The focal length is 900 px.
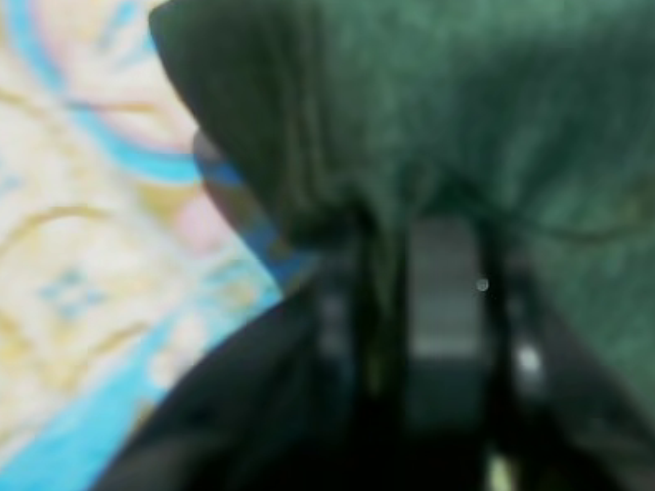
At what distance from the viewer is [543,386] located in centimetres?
8.7

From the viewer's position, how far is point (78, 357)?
17.5 centimetres

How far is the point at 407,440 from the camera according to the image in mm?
96

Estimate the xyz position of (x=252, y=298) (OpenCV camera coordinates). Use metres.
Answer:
(-0.014, 0.010, 0.171)

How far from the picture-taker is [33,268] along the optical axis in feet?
0.588

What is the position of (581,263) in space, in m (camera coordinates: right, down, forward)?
(0.044, 0.003, 0.151)

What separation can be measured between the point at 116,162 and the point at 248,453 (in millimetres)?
110

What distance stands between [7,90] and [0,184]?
1.9 centimetres

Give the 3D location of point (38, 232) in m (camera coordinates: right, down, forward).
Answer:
(-0.055, -0.002, 0.181)

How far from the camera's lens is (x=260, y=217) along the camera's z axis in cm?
17.4

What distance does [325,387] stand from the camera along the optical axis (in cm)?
9.7

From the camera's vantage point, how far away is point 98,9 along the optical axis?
0.186 metres

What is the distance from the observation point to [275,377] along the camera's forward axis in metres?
0.090

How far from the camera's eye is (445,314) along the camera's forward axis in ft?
0.319
